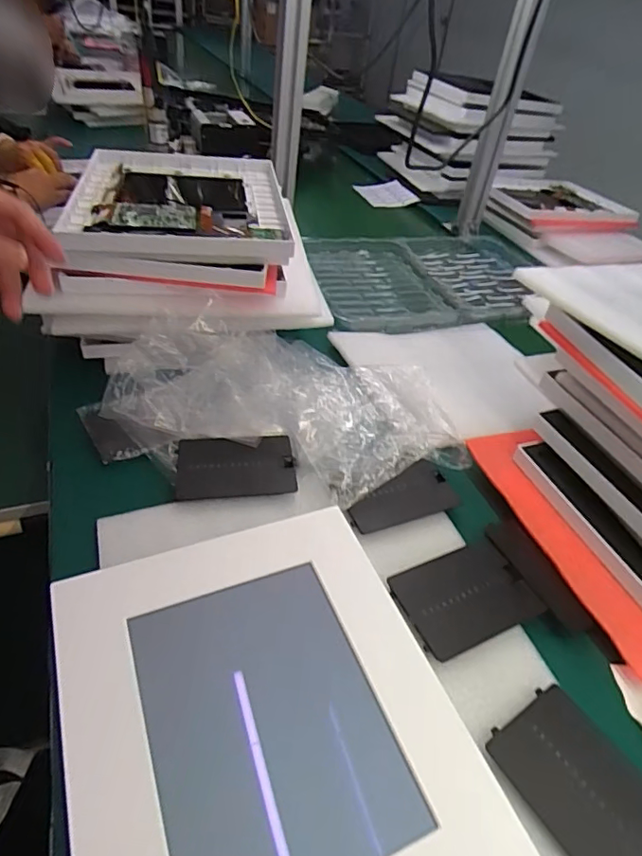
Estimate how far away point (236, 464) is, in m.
0.56
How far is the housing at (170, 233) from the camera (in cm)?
68.9
